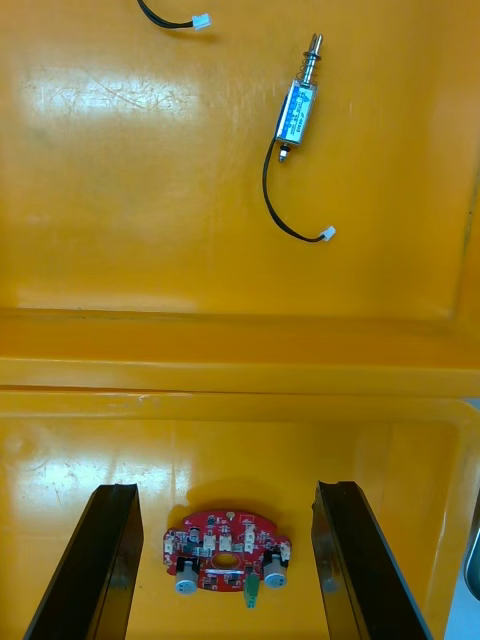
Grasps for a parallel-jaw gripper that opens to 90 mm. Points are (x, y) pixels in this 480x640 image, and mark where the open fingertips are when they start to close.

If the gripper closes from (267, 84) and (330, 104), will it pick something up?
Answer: Yes

